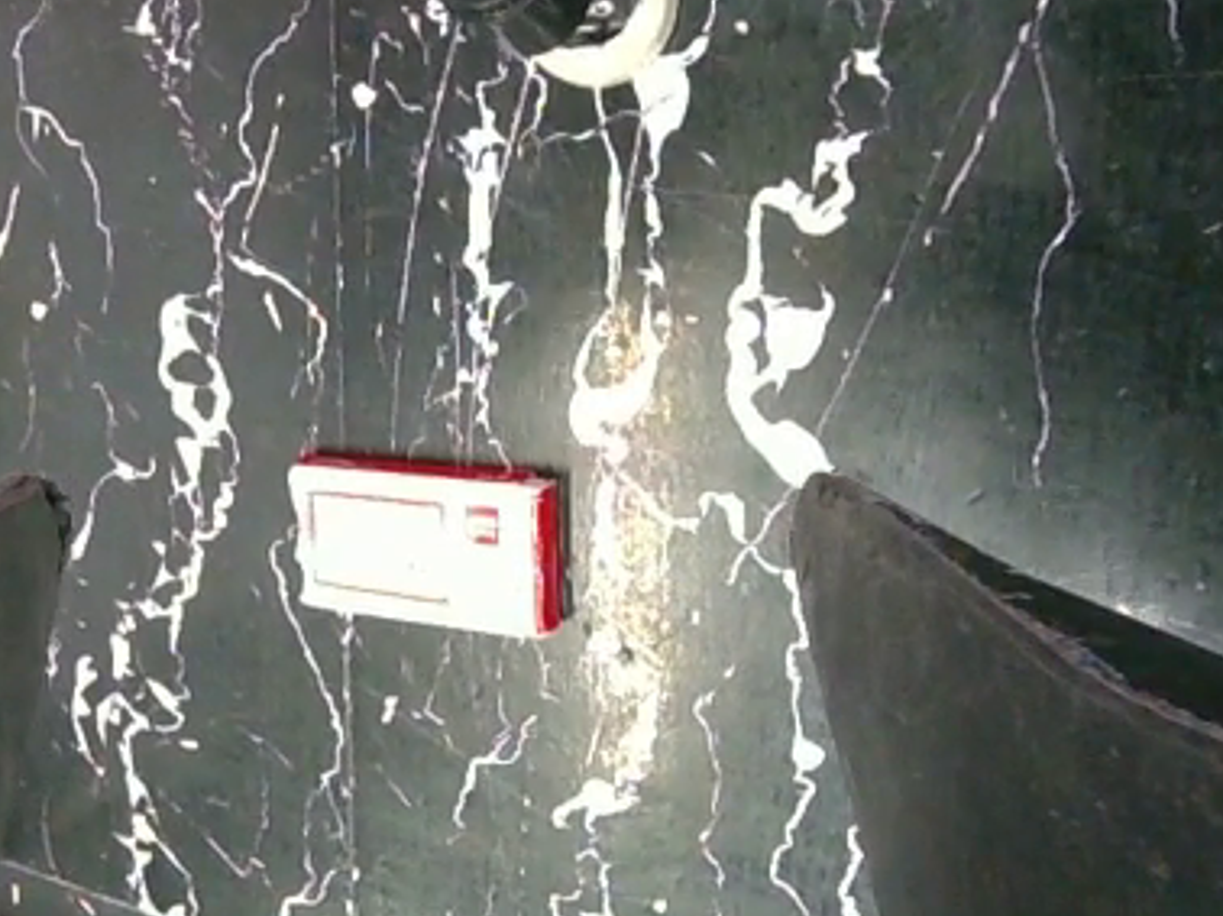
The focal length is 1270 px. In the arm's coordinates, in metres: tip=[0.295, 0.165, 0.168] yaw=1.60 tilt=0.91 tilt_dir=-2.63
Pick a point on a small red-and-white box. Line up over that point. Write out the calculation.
Small red-and-white box: pixel (402, 538)
Spot straight below the gripper: (796, 375)
Offset right in the image ≈ -0.096 m
Offset up in the image ≈ -0.046 m
Image right, in the arm's axes = (cos(yaw), sin(yaw)) = (cos(1.60), sin(1.60)) = (-0.029, 1.000)
Image up, in the arm's axes = (-sin(yaw), cos(yaw)) = (-1.000, -0.029)
Move = offset right × image right + offset up × image up = -0.096 × (-0.029, 1.000) + (-0.046) × (-1.000, -0.029) = (0.049, -0.095) m
New position = tip + move = (0.295, 0.165) + (0.049, -0.095) = (0.344, 0.070) m
Distance to move = √(0.049² + (-0.095)²) = 0.107 m
Lined up before the move (within 0.02 m)? 0.107 ≥ 0.02, so no
